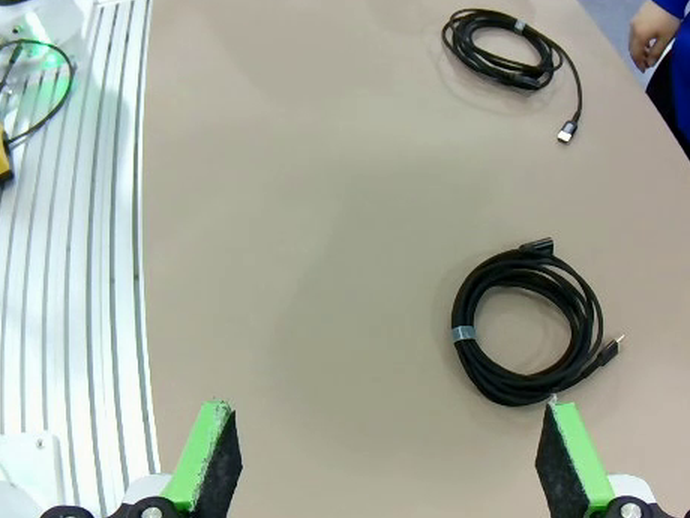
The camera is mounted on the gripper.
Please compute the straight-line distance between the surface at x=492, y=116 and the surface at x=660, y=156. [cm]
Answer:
20.8
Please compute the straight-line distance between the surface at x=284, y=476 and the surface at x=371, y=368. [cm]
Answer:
10.6
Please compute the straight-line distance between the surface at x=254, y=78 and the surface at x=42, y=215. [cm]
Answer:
33.9
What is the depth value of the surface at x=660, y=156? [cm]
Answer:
54.0
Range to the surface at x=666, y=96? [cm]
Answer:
75.1
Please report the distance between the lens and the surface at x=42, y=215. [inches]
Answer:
25.1
